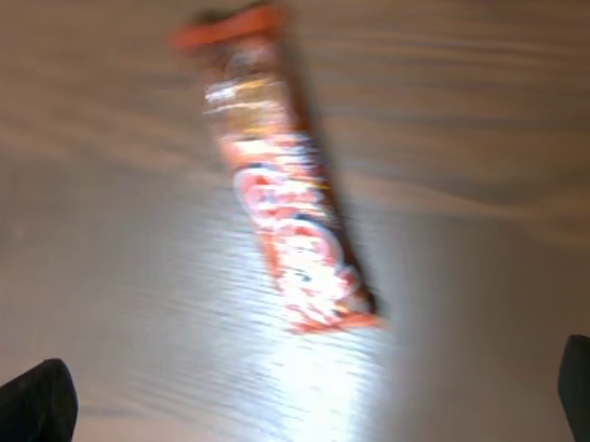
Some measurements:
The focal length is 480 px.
pixel <123, 324> camera range (millimeters)	319
range offset pixel <160, 256> behind pixel <413, 22> (millimeters)	74
depth at pixel <413, 166> (millimeters)	240
foreground pick, pixel <197, 414> vs pixel <411, 225>	pixel <411, 225>
distance camera to pixel <472, 184> (millimeters)	236
